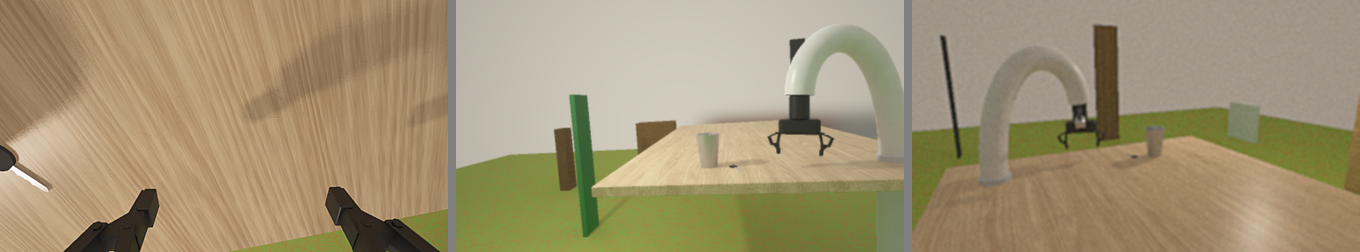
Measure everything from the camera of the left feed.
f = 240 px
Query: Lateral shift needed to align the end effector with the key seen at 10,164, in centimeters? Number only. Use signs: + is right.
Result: -18.2
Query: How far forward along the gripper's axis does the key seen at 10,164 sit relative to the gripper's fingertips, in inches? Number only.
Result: 1.8
